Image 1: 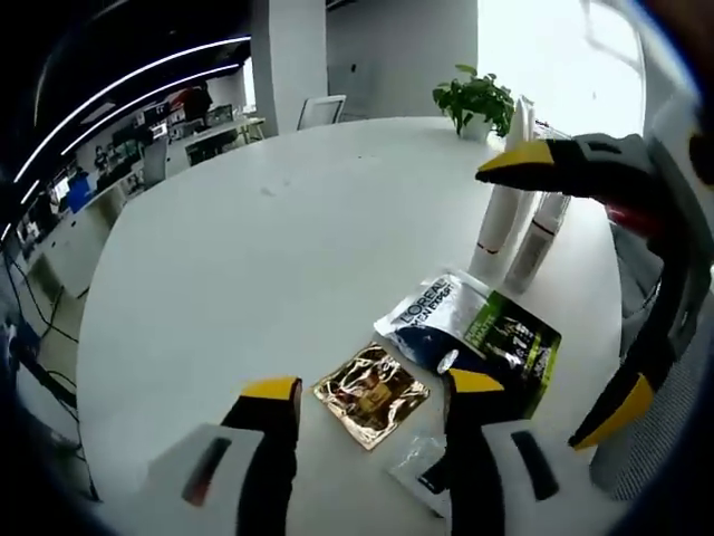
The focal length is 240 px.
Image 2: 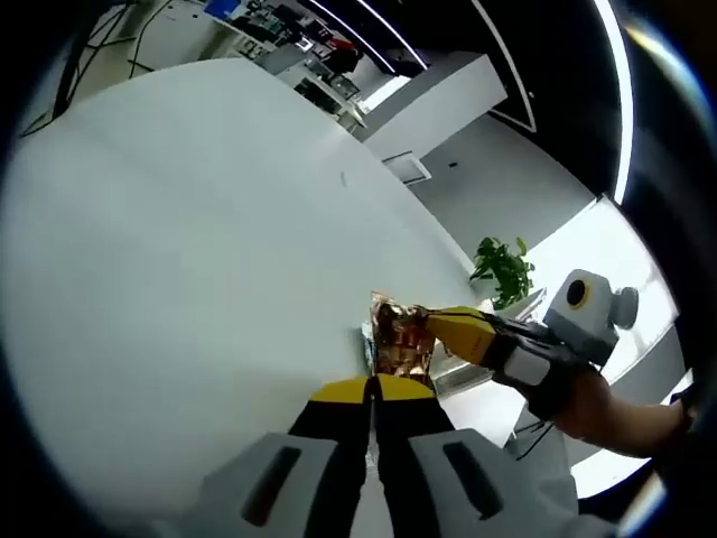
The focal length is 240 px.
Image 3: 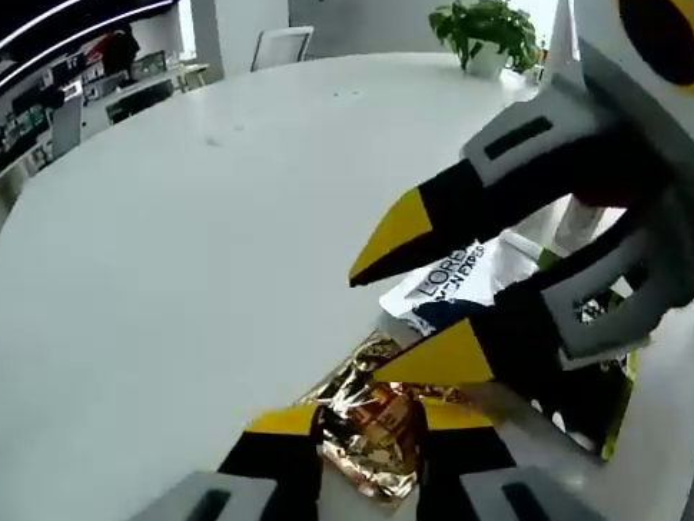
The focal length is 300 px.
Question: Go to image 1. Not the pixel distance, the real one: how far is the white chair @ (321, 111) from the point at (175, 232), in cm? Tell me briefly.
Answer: Estimated: 104.7 cm.

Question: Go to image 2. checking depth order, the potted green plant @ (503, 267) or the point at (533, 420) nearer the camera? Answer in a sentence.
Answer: It's the potted green plant @ (503, 267).

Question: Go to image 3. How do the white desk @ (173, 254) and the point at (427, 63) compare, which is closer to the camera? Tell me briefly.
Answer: The white desk @ (173, 254), it seems.

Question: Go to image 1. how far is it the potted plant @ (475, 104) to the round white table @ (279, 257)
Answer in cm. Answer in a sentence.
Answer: It comes to 90.2 cm.

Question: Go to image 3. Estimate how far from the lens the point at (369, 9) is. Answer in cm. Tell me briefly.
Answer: Around 214.1 cm.

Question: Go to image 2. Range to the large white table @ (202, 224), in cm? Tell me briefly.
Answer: Somewhere near 15.7 cm.

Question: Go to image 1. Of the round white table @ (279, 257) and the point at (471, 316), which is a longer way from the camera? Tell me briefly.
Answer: Looks like the round white table @ (279, 257).

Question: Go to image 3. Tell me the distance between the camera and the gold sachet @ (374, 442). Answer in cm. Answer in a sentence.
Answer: I'd estimate 11.0 cm.

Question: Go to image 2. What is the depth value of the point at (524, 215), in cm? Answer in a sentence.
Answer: It's about 229.4 cm away.

